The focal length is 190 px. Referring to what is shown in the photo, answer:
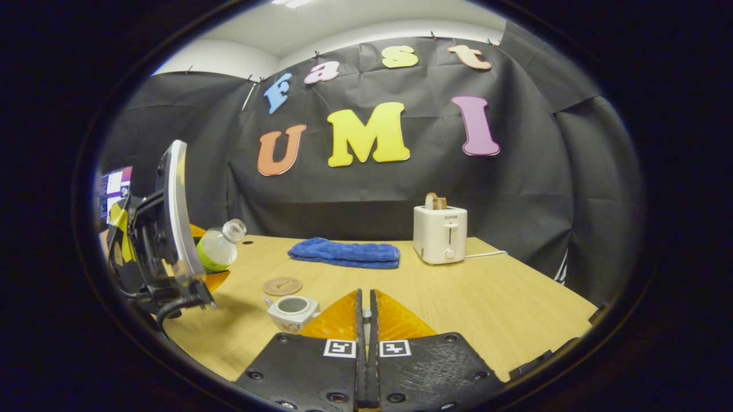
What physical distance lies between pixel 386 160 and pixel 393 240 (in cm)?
37.6

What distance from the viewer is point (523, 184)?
1.756 feet

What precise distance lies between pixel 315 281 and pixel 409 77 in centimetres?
107.8

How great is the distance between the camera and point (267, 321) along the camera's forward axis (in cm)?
21.3

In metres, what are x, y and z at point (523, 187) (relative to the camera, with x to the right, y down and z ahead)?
(0.618, -0.103, 0.538)

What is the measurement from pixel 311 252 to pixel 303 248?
0.044 metres

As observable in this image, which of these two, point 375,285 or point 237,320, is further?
point 375,285

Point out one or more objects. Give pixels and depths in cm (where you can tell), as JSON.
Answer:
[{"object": "folded blue towel", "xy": [343, 252], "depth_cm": 51.2}, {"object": "teapot", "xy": [292, 312]}, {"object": "white toaster", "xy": [440, 234], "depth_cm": 45.0}, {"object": "wooden table", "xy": [487, 302], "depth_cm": 24.1}, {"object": "coaster", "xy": [281, 285], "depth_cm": 34.3}, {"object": "bottle", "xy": [220, 245]}]

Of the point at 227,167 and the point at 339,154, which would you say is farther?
the point at 227,167

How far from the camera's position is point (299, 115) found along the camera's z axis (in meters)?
0.897

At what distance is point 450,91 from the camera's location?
62.5 cm

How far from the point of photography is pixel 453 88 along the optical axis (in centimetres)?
61.8

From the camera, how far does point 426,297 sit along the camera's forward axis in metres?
0.306

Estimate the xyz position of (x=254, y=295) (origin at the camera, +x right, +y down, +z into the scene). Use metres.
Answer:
(-0.240, 0.203, 0.293)

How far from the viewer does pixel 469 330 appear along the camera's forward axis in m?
0.181

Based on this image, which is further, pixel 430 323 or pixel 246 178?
pixel 246 178

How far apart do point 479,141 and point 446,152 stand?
155 mm

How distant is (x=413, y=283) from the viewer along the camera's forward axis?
37.1 cm
